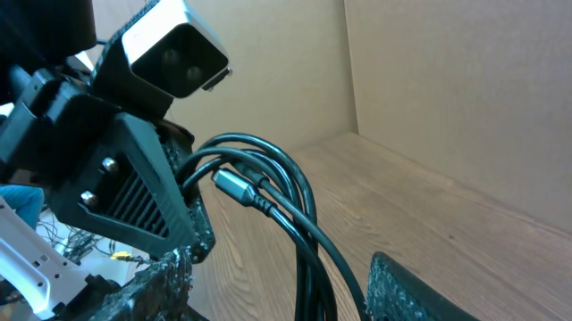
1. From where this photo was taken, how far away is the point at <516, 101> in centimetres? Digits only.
50.9
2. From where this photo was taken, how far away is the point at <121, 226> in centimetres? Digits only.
14.3
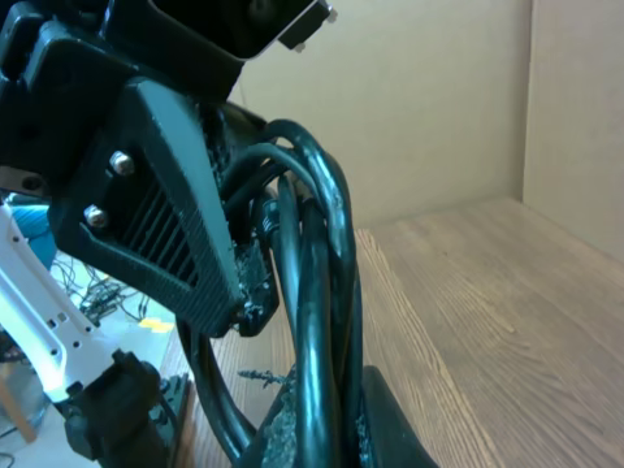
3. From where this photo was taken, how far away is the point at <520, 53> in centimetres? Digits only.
90.4
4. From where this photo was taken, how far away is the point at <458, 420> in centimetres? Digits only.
49.1
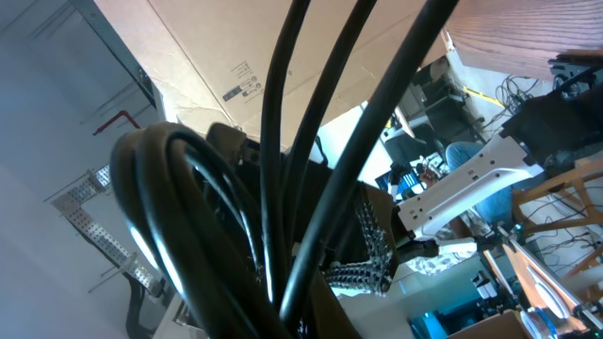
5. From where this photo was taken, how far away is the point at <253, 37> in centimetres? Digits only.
91.8
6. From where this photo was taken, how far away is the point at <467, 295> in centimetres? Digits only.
451.2
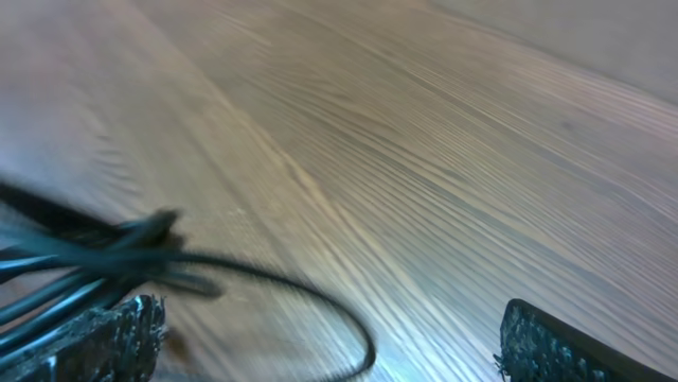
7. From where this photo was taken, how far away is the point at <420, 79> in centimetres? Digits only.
47.0
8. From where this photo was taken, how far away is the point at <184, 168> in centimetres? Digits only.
42.7
